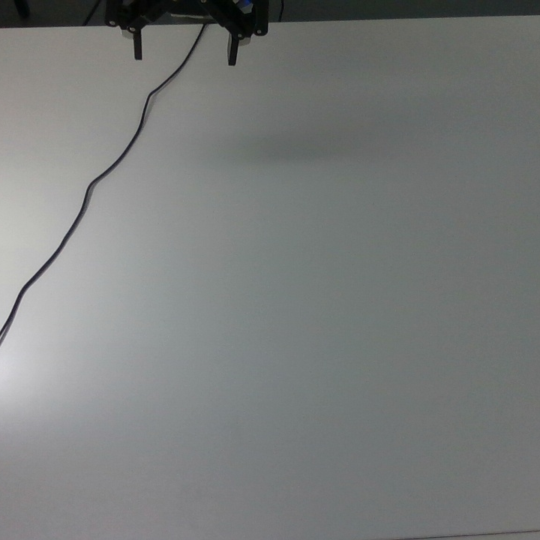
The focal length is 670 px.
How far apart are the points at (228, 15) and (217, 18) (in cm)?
1.1
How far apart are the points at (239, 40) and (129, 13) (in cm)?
10.6
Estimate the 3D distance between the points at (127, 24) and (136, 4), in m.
0.021
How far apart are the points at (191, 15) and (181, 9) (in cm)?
1.2
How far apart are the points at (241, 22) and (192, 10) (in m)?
0.051
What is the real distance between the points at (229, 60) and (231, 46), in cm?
1.5
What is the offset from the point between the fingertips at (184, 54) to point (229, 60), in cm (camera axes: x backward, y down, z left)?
0.4, 0.7, -4.5
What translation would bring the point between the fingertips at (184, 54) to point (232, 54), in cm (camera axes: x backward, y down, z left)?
1.1, 0.4, -4.9
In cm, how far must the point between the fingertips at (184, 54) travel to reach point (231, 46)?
5.0
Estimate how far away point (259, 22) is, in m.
0.622
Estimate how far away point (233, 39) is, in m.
0.641
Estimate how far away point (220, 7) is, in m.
0.596
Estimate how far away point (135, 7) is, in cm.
62.0
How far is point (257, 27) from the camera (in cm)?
62.7
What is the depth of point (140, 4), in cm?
60.7
